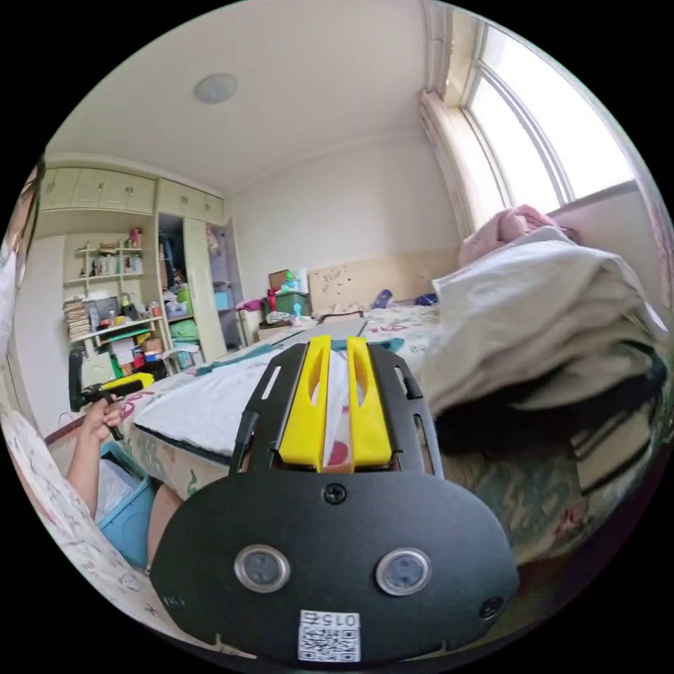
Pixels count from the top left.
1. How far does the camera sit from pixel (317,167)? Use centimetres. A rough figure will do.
Somewhere near 279cm.
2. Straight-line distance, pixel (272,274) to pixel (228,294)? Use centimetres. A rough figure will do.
114cm
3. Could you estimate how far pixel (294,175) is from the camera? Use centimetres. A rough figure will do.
I'd say 292cm.
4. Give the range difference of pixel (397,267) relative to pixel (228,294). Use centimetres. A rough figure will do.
That's about -86cm.
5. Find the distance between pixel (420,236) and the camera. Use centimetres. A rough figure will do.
The depth is 274cm.
